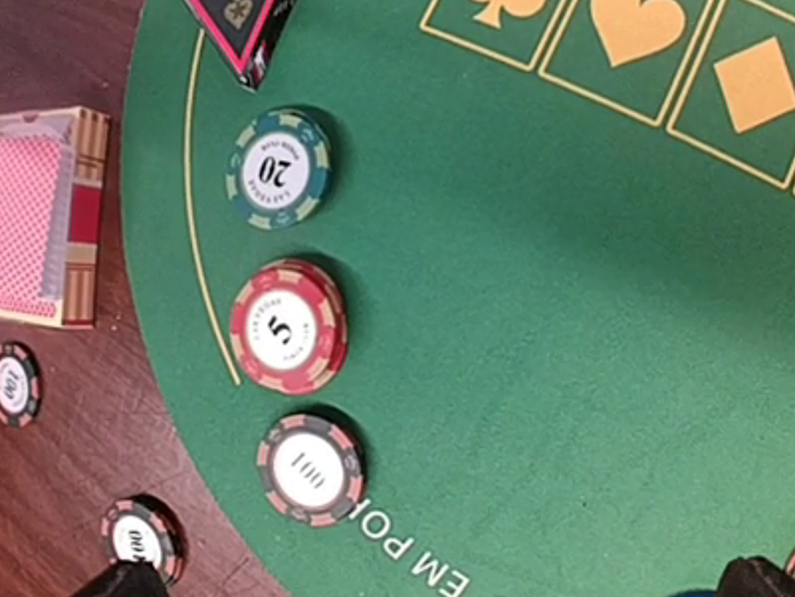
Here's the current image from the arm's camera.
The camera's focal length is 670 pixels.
Estimate the blue poker chip at column 282, row 157's real width, not how big it looks in the image. I need it in centimetres. Roughly 4.0 cm.
Along the viewing direction, how far away is the blue poker chip at column 282, row 157 in centimetres? Roughly 22.4 cm.
